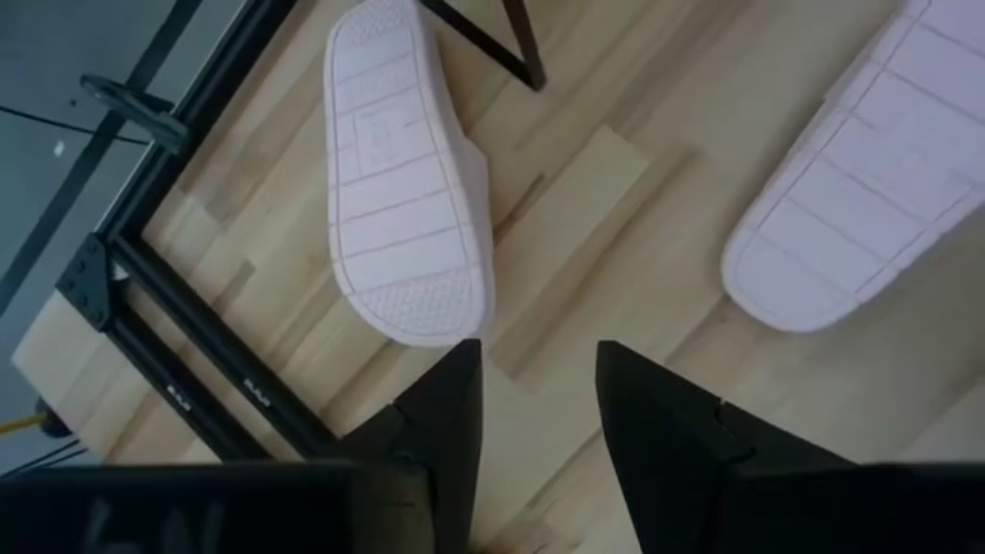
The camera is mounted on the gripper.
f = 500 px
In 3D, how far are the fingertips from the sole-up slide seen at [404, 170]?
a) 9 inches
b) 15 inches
a
